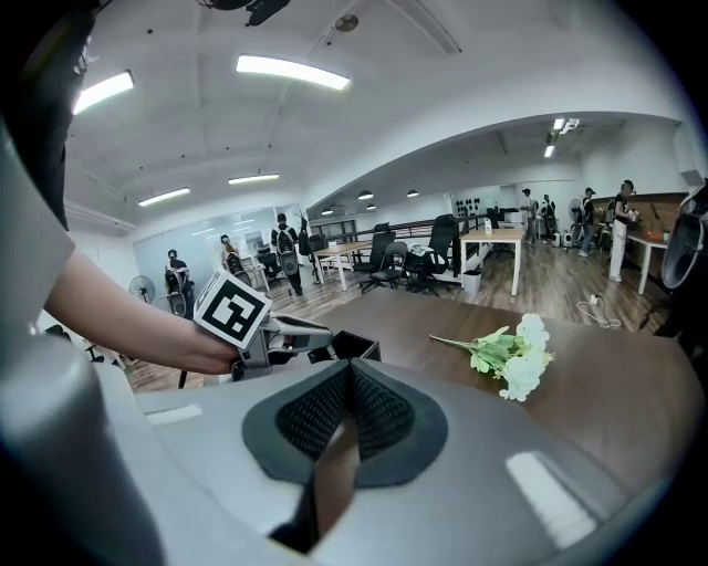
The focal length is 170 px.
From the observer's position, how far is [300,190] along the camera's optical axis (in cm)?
515.3

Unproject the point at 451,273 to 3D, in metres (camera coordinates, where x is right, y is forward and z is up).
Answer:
(1.654, 2.533, 0.071)

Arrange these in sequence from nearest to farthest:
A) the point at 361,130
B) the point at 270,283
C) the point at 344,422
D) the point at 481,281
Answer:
the point at 344,422 → the point at 481,281 → the point at 361,130 → the point at 270,283

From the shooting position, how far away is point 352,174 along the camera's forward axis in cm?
331.7

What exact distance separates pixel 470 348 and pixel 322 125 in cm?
473.4

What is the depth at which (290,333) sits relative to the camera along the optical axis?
0.226 meters

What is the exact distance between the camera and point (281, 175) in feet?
15.288

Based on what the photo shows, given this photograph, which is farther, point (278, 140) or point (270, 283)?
point (270, 283)

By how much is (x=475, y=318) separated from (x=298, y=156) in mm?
5641

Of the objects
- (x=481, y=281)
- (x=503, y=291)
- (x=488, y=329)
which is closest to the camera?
(x=488, y=329)

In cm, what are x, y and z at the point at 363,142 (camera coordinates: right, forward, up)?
(22.3, 275.7, 267.4)

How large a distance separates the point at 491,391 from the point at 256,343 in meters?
0.395

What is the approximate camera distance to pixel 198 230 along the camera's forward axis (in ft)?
11.942

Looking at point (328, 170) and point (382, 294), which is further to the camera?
point (328, 170)

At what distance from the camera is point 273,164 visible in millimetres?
4239

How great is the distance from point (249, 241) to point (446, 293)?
5226 mm

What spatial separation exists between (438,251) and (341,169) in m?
2.934

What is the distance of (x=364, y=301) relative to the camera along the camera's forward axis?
73.9cm

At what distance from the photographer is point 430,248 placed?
2.333 meters

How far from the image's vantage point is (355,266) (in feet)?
9.478

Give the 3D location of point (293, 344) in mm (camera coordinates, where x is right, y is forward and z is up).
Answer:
(-88, 234, -100)

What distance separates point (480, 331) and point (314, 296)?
2.997 m

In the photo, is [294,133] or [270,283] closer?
[294,133]
